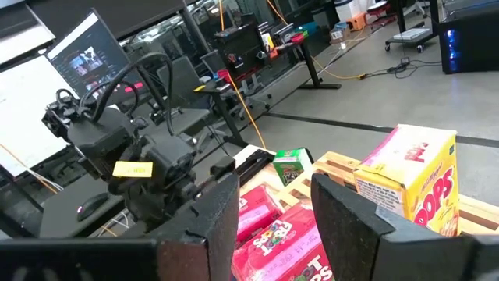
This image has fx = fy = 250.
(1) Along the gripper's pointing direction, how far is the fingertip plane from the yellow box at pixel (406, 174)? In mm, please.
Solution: 58
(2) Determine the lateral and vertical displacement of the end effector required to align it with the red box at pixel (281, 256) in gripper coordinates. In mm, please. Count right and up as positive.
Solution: [+7, -71]
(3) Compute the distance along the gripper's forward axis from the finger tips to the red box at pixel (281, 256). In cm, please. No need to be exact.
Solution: 3
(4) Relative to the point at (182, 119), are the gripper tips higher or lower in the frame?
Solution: lower
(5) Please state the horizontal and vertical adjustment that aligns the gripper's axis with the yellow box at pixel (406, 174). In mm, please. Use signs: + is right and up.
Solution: [+94, -27]
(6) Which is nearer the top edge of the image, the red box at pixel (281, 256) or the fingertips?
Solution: the fingertips
